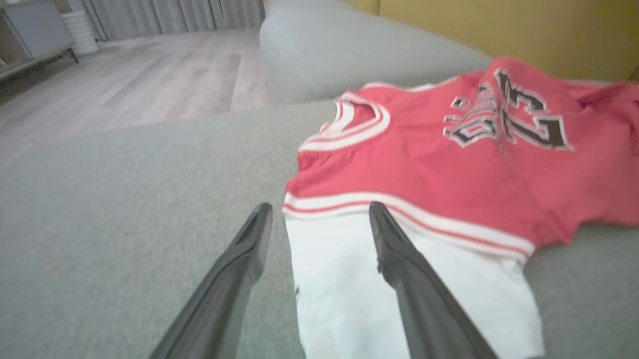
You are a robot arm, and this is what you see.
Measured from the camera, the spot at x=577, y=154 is 21 cm away.
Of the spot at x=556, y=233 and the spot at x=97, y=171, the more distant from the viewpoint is the spot at x=97, y=171.
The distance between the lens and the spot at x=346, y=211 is 16 cm.
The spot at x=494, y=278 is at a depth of 13 cm.
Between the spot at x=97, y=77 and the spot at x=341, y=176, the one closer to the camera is the spot at x=341, y=176.
